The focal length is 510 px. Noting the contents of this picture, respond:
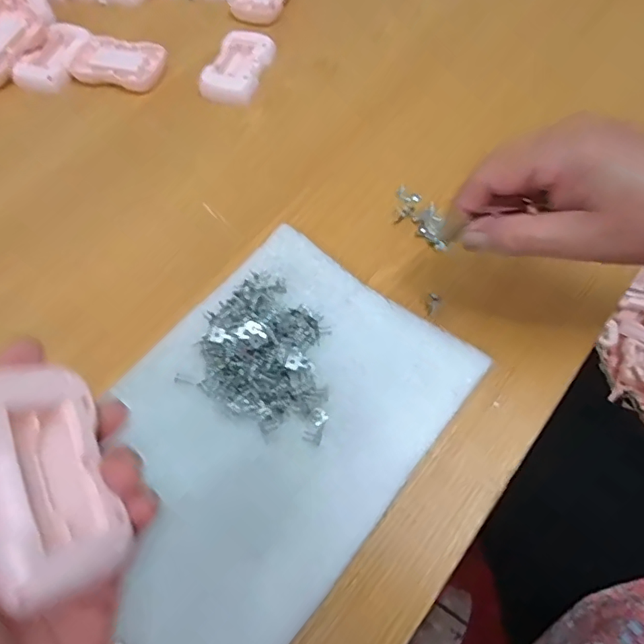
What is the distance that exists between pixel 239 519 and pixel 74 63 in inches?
18.49

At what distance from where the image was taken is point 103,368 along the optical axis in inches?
13.45

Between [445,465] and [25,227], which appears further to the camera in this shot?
[25,227]

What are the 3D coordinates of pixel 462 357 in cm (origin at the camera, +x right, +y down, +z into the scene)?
(9.4, 2.4, 33.9)

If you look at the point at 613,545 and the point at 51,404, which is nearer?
the point at 51,404

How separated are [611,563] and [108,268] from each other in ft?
1.57

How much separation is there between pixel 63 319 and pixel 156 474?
13.9 centimetres

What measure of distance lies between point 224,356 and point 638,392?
81.9 cm

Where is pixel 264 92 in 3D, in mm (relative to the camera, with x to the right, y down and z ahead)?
(-55, -222, 493)

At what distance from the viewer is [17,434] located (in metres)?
0.18

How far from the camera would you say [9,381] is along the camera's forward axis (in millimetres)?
188

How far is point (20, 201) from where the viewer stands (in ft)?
1.46

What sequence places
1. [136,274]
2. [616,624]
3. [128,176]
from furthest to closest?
[128,176], [136,274], [616,624]

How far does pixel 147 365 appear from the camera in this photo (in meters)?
0.34

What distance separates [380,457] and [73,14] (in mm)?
600

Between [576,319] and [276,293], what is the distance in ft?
0.69

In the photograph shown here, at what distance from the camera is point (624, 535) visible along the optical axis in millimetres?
425

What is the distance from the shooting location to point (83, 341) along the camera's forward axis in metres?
0.36

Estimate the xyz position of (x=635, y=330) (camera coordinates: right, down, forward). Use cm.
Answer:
(56.5, 1.6, 91.3)

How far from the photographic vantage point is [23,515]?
0.17 meters

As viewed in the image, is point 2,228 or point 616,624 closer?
point 616,624

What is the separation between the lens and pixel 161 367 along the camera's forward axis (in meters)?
0.34

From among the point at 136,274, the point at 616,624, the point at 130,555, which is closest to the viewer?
the point at 130,555
